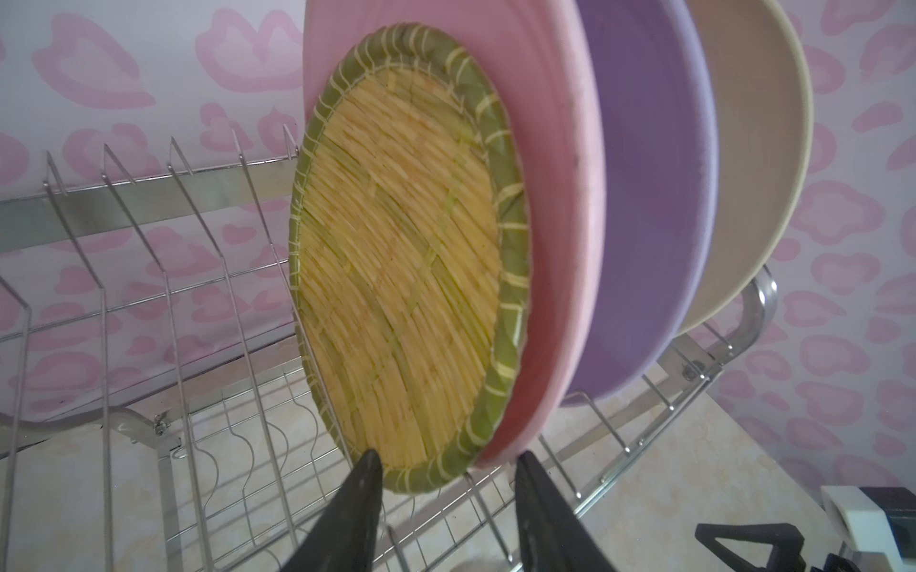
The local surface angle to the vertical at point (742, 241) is 7°.
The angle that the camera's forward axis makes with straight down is 42°.
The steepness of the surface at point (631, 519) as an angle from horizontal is 0°.
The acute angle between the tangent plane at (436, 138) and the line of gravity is 9°.
